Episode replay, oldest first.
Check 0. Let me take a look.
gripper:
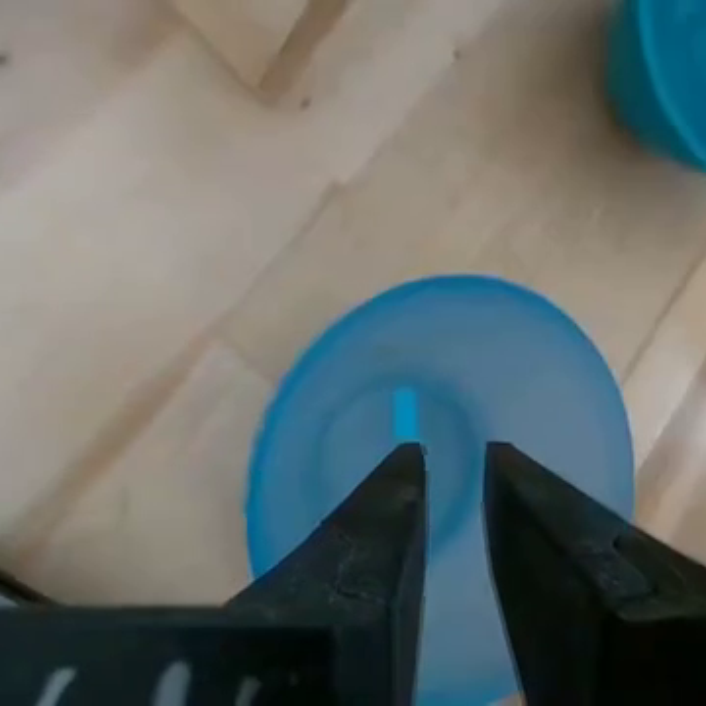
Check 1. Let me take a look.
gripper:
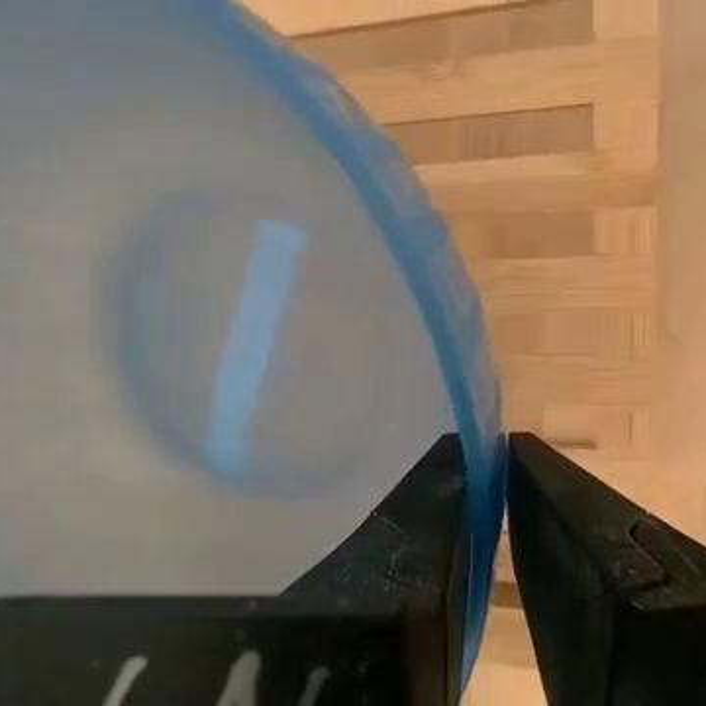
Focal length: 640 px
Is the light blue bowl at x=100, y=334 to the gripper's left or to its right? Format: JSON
{"value": "left"}
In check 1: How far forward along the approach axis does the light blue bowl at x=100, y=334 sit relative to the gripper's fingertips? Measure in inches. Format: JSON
{"value_in": 2.4}
